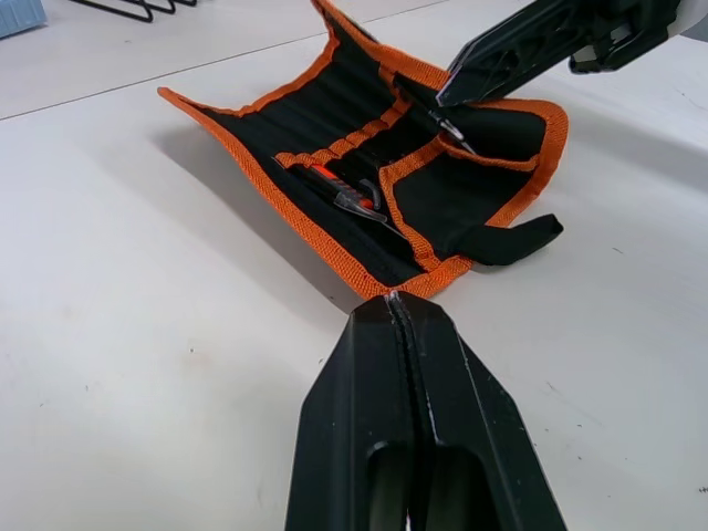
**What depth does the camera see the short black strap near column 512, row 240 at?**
about 19.8 cm

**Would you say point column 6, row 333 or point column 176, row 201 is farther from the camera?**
point column 176, row 201

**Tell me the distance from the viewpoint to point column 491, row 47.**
about 19.3 cm

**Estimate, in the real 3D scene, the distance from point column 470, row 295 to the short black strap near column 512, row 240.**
about 3.6 cm

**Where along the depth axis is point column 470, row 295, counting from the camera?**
about 18.3 cm

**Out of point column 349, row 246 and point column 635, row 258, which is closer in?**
point column 349, row 246

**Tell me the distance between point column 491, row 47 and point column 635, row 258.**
about 12.2 cm

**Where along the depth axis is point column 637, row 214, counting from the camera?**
about 23.9 cm

